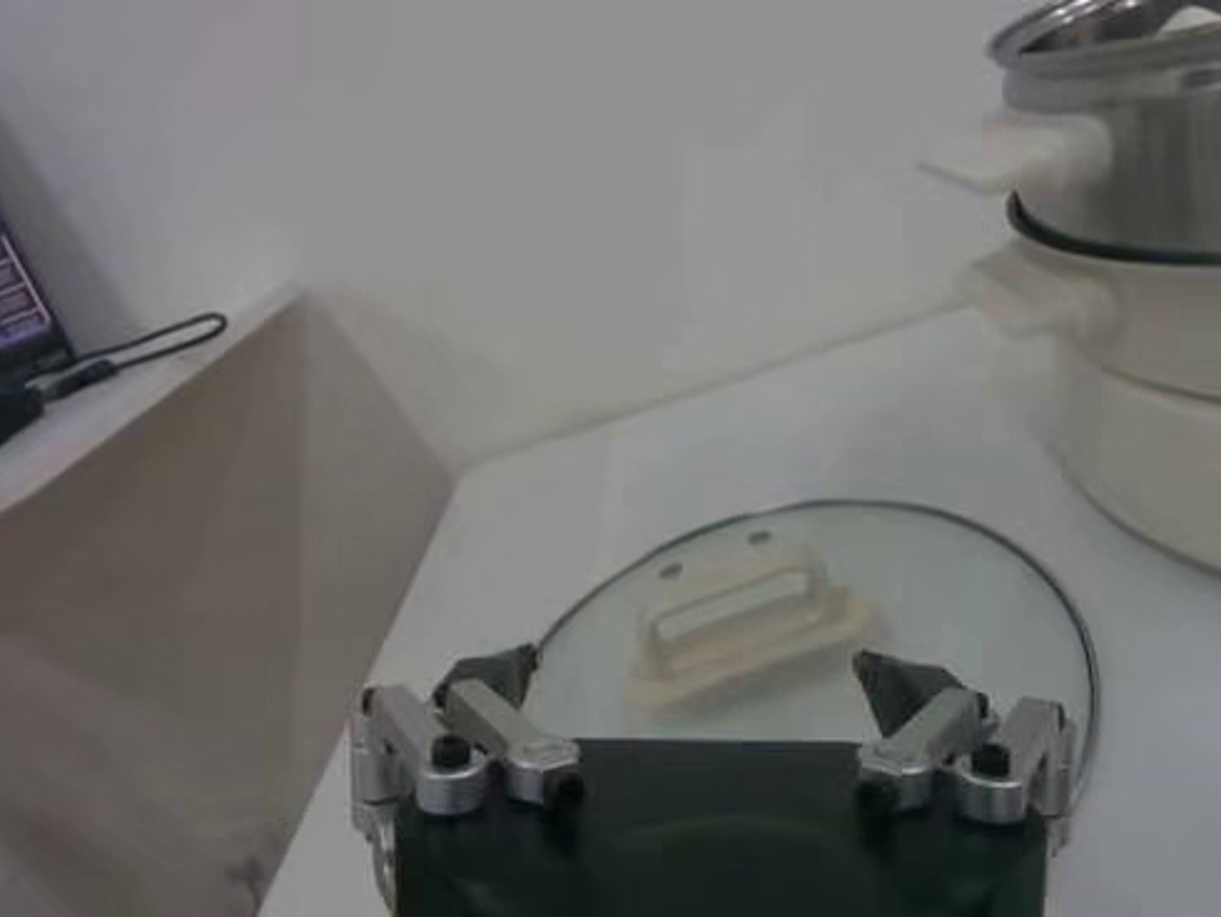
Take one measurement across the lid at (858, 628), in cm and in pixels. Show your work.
Physical span ≈ 26.6 cm
Endpoints: (573, 608), (1090, 645)
Apparent span = √((1090 − 573)² + (645 − 608)²) = 518 px
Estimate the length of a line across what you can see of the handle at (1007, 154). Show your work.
Physical span ≈ 6.9 cm
Endpoints: (933, 154), (1110, 154)
Apparent span = 1110 − 933 = 177 px
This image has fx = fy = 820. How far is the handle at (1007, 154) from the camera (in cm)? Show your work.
Depth = focal length × physical span ÷ apparent span = 820 × 6.9 ÷ 177 = 32.0 cm
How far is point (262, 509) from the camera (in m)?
0.758
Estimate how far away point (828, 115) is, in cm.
59.7
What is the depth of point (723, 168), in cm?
61.6
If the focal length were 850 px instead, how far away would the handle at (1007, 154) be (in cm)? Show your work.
Depth = focal length × physical span ÷ apparent span = 850 × 6.9 ÷ 177 = 33.1 cm
